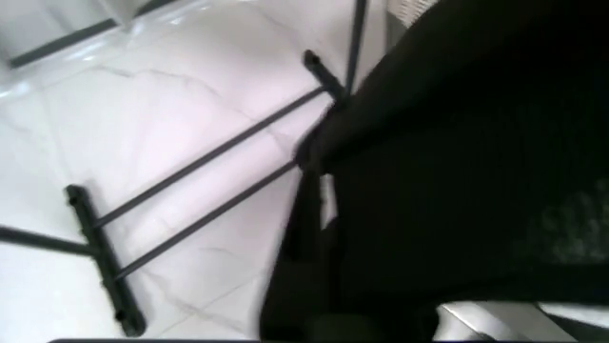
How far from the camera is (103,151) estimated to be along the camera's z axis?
82.8 centimetres

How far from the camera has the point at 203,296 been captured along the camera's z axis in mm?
683

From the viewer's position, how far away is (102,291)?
694 millimetres

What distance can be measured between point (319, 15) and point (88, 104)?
0.748 meters

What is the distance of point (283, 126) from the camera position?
2.742 ft

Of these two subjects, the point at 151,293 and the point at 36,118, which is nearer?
the point at 151,293

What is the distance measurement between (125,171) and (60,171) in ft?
0.585

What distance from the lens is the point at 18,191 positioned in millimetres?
794

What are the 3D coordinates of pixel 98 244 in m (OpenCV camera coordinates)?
(-0.470, 0.170, 0.706)

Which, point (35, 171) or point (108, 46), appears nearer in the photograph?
point (35, 171)

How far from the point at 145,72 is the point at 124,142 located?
23.4 centimetres

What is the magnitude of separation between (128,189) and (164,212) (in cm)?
12.1

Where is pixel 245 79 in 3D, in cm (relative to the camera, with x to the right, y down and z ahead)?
(-16.5, -26.6, 89.9)

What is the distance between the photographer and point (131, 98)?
0.889 metres

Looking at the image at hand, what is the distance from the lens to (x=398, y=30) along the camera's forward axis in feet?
1.920

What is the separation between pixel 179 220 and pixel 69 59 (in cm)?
66.0

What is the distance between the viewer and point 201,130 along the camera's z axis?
2.760 ft

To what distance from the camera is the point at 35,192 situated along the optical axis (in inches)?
31.16

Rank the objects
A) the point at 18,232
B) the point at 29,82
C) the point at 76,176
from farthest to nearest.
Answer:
the point at 29,82
the point at 76,176
the point at 18,232

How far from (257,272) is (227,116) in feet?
1.386

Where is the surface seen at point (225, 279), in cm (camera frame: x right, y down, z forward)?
(-17.3, 24.6, 69.5)

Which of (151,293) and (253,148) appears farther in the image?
(253,148)

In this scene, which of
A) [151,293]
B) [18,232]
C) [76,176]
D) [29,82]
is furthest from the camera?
[29,82]
